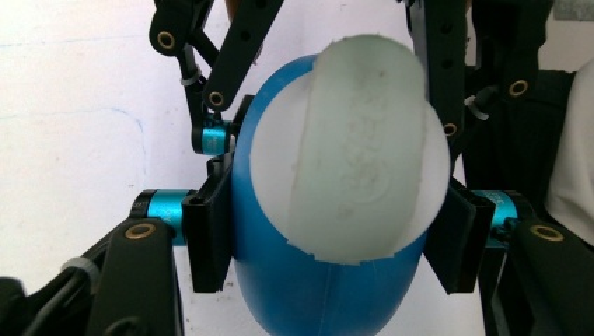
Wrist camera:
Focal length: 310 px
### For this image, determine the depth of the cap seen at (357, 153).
6.0cm

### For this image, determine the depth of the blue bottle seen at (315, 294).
8.2cm

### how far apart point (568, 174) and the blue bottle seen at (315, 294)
46.1cm

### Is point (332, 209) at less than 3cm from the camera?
no

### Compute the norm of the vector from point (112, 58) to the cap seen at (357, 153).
32.1cm

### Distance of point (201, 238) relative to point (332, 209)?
3.7cm

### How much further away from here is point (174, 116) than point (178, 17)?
16.7cm

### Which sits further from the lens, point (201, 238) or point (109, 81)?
point (109, 81)

